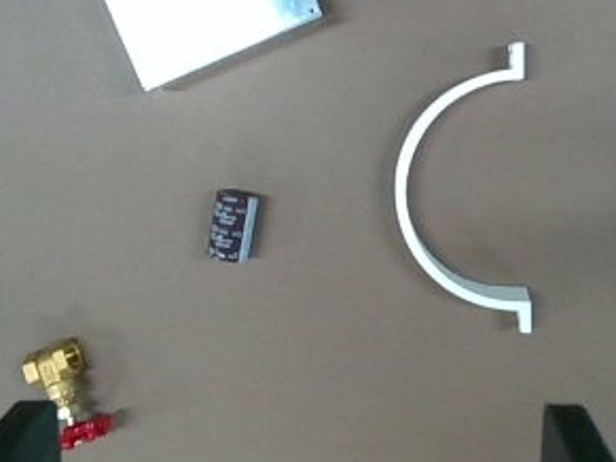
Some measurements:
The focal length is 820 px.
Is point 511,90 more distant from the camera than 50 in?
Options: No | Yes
No
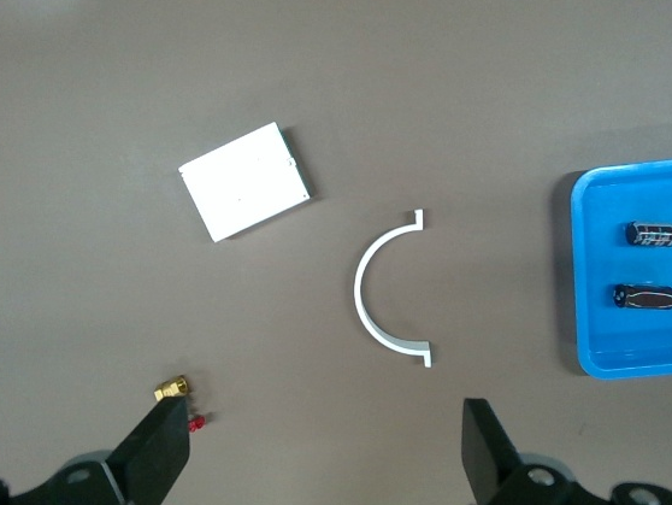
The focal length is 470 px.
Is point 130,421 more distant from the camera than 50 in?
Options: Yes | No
No
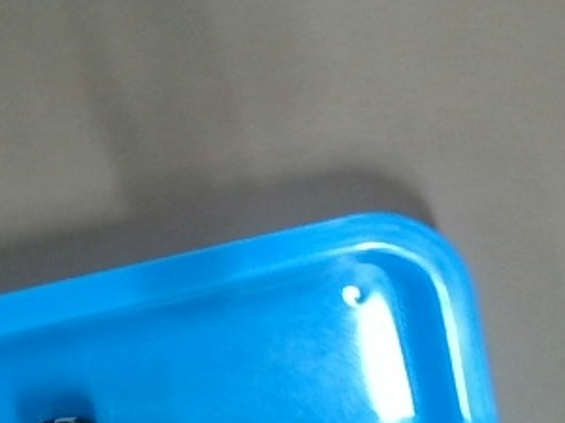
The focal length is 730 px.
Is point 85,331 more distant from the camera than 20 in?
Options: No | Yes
No
